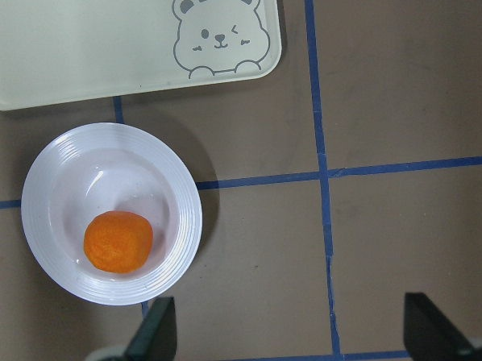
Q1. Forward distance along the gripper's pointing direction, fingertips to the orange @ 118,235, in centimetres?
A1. 25.1 cm

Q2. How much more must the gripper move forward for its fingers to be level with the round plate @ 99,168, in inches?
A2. 12.0 in

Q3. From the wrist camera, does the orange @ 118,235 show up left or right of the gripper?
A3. Left

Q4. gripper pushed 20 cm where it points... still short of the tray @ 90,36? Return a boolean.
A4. True

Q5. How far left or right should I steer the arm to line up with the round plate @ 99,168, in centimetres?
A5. Left: 21.0 cm

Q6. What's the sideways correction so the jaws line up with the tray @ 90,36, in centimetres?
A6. Left: 21.7 cm

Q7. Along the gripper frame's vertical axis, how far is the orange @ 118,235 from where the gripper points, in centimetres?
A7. Down: 4.6 cm

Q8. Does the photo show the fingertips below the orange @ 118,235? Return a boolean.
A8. True

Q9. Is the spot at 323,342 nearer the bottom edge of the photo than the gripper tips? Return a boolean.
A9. True

